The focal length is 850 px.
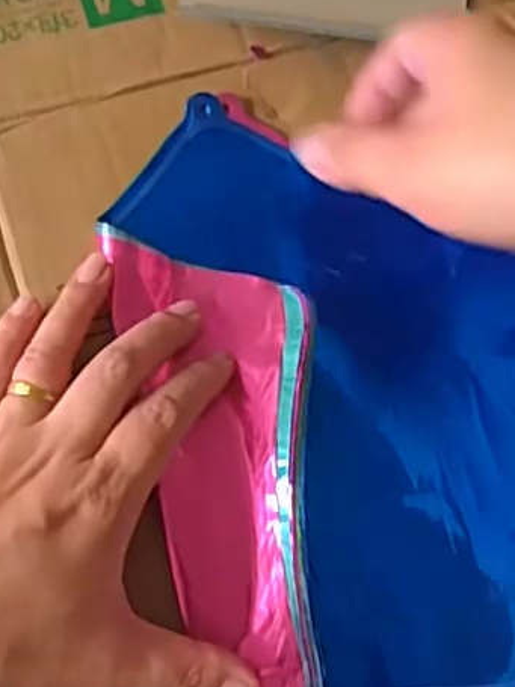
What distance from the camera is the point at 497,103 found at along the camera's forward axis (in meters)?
0.253

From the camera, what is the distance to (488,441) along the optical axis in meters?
0.331

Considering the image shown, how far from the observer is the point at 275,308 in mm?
331

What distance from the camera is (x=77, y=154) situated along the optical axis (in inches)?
13.78

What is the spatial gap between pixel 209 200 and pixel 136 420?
10.6 centimetres

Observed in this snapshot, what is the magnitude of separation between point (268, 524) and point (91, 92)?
0.192 metres

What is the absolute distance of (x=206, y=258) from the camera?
0.340 metres

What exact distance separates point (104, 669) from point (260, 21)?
27.4 cm

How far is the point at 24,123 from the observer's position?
351mm

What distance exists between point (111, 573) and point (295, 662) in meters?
0.076

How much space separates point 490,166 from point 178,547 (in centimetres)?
16.0

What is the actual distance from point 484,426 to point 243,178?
0.135 m

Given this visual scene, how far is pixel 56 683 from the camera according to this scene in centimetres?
24.7

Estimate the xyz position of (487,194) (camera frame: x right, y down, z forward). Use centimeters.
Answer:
(6.5, -4.1, 26.0)

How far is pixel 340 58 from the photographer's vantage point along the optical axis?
1.241 ft

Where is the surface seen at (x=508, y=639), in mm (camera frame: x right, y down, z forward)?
(91, 109, 312)

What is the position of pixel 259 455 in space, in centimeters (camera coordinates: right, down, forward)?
(0.0, 4.2, 31.1)

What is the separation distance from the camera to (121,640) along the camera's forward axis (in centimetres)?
26.2
